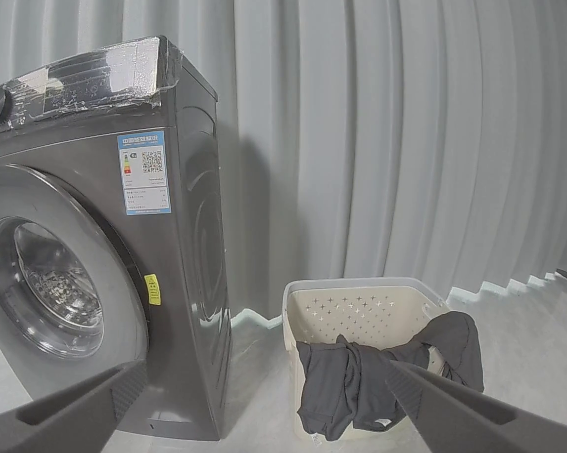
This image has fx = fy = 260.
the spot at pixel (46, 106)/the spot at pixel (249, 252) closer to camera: the spot at pixel (46, 106)
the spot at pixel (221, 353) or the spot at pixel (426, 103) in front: the spot at pixel (221, 353)
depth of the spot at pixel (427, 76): 82 centimeters
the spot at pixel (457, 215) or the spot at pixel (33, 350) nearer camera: the spot at pixel (33, 350)
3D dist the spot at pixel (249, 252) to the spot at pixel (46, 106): 79 centimeters
